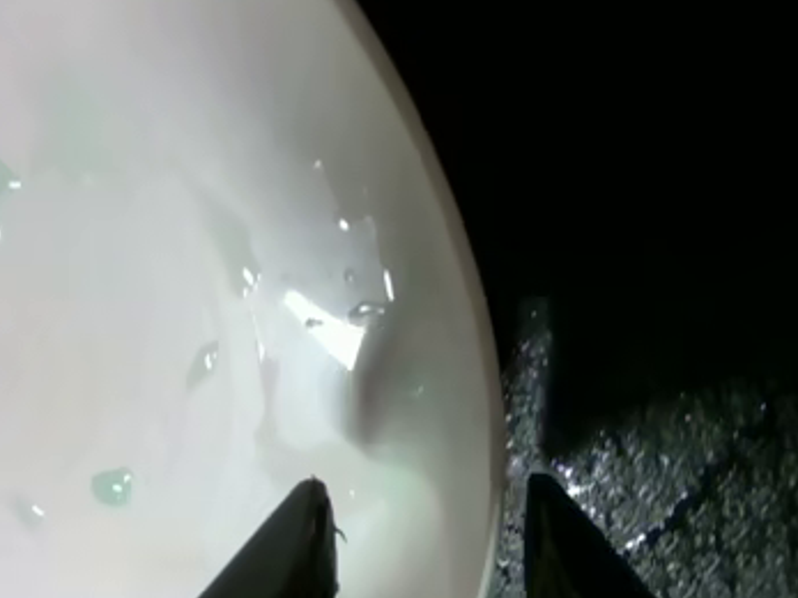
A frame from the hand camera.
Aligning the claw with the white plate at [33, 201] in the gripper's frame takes 5.4 cm to the left and 3.5 cm up.
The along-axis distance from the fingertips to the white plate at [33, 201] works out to 2.8 cm.
